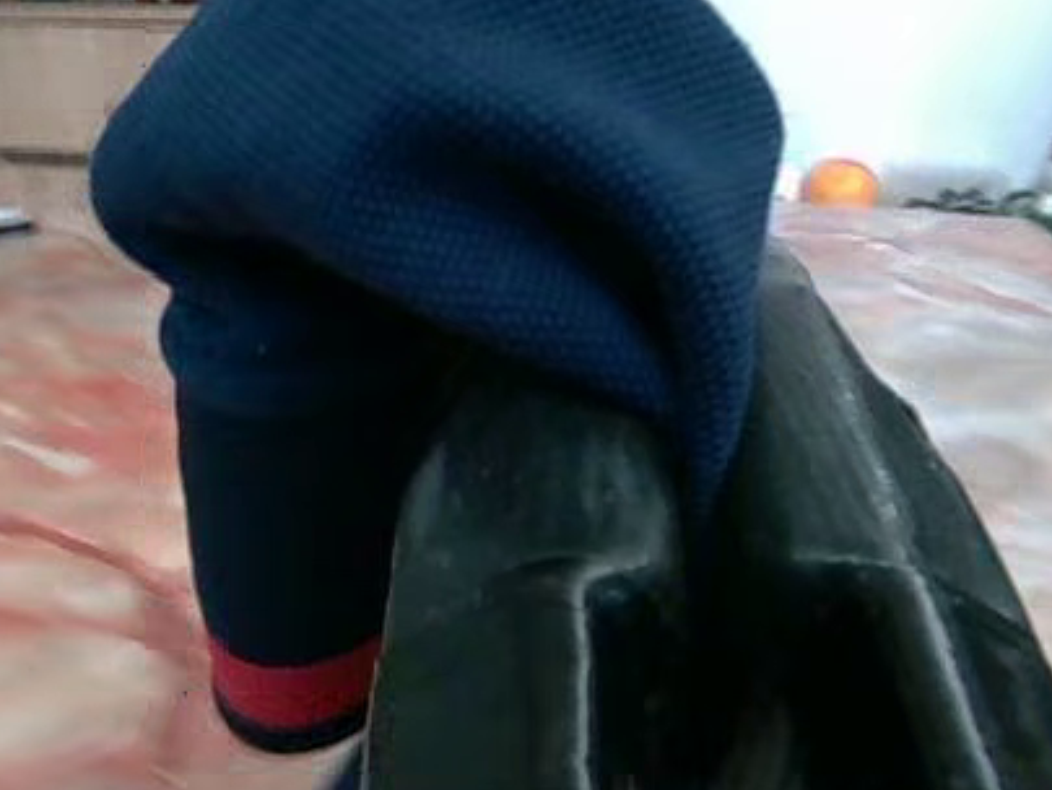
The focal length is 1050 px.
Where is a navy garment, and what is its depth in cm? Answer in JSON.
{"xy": [453, 123], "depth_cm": 5.9}
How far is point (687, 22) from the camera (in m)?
0.064
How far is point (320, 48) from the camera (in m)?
0.062
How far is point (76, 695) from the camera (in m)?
0.267
